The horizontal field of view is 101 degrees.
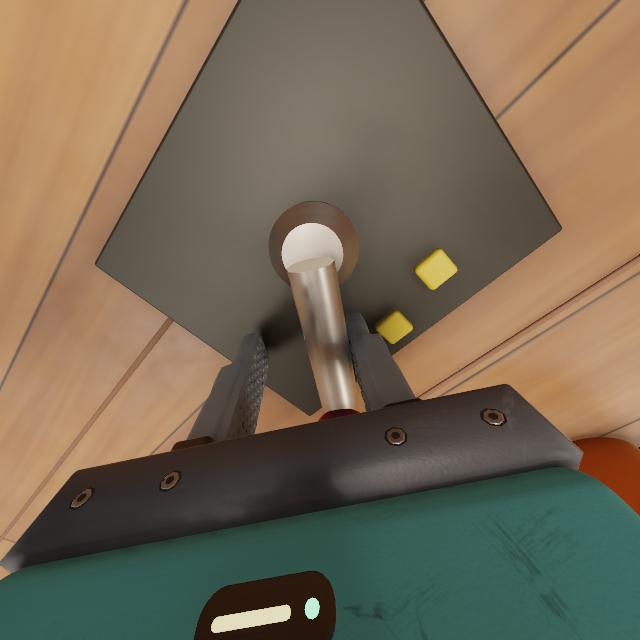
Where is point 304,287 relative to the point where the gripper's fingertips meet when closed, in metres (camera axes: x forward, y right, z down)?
(-0.052, 0.003, -0.023)

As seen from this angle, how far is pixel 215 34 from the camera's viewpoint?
0.11 m

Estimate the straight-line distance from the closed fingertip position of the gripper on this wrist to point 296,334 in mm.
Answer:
7

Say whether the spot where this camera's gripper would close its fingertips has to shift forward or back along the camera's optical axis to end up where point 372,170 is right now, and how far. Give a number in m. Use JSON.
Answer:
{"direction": "back", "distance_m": 0.036}

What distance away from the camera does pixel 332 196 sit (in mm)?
121

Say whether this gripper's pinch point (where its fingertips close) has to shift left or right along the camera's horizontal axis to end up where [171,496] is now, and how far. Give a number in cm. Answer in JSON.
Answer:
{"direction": "left", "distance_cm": 2.2}

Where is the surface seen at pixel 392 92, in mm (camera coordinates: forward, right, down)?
(104, 29, -90)

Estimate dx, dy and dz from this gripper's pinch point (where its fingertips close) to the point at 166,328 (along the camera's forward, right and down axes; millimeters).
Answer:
(17, -90, -5)

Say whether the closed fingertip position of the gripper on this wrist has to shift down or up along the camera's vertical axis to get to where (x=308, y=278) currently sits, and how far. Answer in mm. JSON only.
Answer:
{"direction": "up", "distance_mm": 26}

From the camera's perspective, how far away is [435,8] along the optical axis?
0.331 feet

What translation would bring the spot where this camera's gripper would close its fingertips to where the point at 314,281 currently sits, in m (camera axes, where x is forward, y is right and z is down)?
(-0.053, 0.007, -0.025)

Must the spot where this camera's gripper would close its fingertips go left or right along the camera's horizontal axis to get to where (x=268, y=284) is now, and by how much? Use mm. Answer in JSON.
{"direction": "left", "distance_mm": 19}

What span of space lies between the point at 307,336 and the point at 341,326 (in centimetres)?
1.5

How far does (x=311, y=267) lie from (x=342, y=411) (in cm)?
7.1

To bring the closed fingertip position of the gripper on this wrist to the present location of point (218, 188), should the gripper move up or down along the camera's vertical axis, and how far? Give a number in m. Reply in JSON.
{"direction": "up", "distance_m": 0.071}

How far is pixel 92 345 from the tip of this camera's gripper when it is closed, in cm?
15.0

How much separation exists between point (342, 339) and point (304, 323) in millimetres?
18

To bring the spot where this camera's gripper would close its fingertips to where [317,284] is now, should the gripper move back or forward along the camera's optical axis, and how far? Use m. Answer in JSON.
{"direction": "back", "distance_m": 0.052}

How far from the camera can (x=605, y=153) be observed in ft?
0.39

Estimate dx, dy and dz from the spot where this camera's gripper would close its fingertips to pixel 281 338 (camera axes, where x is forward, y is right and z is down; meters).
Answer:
(0.006, -0.014, 0.001)
